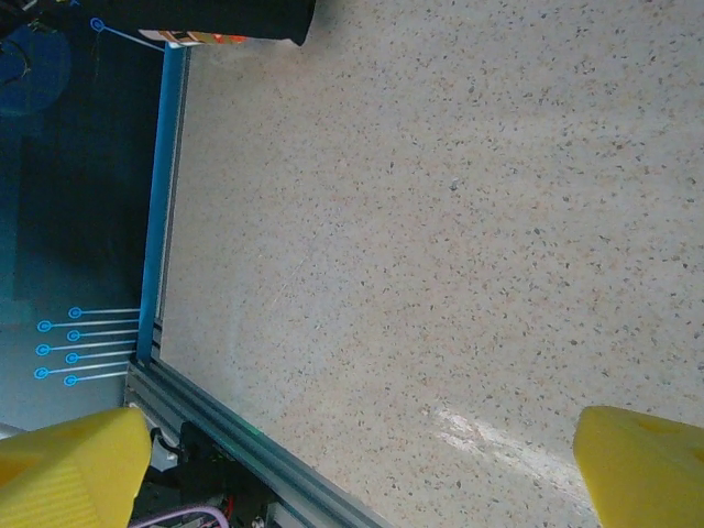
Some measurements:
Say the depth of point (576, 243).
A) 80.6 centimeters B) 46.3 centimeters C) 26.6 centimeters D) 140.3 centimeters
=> C)
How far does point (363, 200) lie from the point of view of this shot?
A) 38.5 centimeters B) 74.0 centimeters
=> A)
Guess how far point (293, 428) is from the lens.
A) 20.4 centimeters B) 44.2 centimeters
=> B)
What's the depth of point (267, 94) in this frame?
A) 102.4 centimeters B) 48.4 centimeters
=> B)
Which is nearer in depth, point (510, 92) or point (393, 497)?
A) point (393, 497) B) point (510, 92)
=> B)
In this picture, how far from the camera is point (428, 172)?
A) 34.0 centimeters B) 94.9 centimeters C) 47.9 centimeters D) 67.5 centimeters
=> A)
